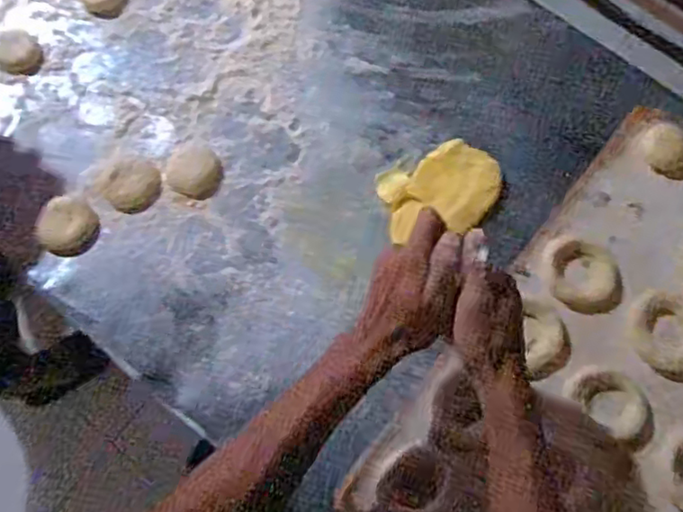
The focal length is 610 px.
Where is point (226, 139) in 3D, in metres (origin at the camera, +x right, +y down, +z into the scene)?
(-0.130, -0.131, 0.678)

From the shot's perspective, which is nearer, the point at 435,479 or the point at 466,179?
the point at 435,479

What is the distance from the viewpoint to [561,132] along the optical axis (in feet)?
2.234

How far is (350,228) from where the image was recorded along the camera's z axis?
0.652m

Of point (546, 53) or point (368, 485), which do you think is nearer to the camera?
point (368, 485)

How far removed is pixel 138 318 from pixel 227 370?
0.105 m

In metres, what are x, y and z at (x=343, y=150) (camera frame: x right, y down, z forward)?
(0.001, -0.119, 0.683)

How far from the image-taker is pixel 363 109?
70.2 centimetres

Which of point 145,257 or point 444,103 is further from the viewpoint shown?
point 444,103

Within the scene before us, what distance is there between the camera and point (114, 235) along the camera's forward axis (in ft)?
2.092

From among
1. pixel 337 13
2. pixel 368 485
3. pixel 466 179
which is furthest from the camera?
pixel 337 13

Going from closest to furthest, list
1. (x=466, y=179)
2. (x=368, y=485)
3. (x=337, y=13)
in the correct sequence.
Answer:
(x=368, y=485) → (x=466, y=179) → (x=337, y=13)

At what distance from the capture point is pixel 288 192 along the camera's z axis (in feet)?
2.188

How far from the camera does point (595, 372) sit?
62.0 cm

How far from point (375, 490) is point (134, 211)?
370 mm

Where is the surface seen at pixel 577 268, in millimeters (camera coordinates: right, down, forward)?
(244, 12, 649)

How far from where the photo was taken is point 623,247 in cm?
66.2

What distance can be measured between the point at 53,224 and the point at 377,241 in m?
0.336

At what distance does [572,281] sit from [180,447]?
42.5cm

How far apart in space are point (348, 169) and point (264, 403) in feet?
0.860

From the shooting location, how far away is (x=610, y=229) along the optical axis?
66.5 centimetres

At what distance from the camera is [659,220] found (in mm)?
680

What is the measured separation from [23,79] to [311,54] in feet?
1.087
